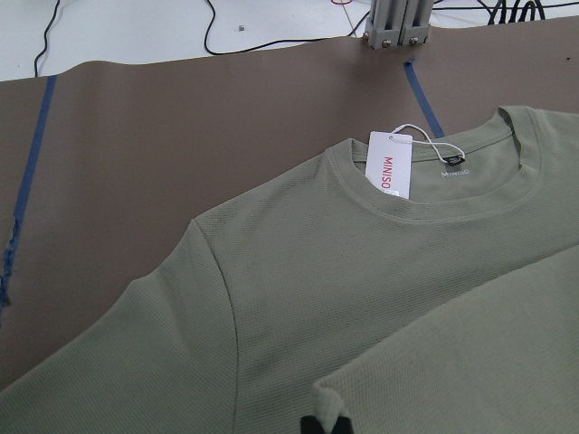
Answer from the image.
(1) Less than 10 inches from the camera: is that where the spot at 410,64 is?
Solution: no
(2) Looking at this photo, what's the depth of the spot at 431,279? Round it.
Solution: 13 inches
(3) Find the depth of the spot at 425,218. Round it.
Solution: 14 inches
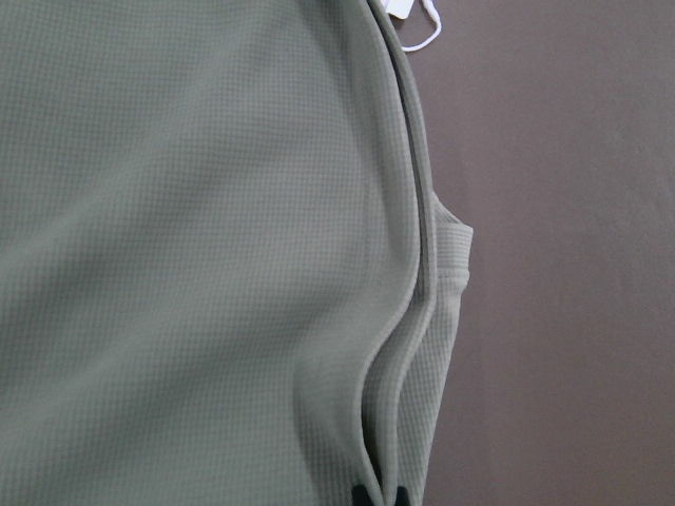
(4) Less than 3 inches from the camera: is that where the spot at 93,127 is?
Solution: no
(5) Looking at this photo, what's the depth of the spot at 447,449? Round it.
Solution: 8 inches
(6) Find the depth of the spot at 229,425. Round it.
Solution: 7 inches
